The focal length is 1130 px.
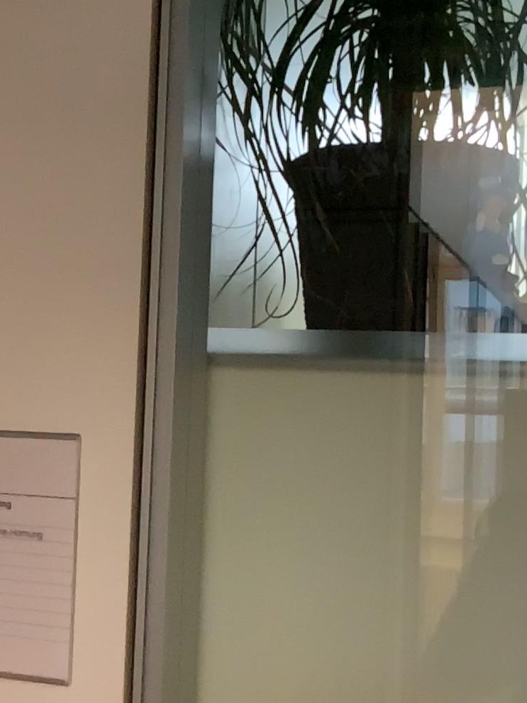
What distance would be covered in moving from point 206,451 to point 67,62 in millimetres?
376

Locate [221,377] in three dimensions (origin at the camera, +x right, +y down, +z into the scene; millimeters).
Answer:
(-39, 24, 1061)

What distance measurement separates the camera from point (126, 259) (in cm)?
97

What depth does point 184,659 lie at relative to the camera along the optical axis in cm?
103

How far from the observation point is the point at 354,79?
47.1 inches

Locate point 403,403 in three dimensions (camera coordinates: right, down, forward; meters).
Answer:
(0.12, 0.05, 1.01)

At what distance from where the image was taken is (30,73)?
3.29 feet

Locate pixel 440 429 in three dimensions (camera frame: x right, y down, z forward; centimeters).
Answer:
(15, 7, 100)

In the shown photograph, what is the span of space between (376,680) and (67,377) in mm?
380

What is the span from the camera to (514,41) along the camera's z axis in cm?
128

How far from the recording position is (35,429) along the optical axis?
99 cm

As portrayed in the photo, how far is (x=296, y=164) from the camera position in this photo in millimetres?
1246

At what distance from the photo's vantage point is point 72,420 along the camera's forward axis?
38.6 inches

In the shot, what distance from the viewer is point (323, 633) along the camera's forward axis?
1.02 m
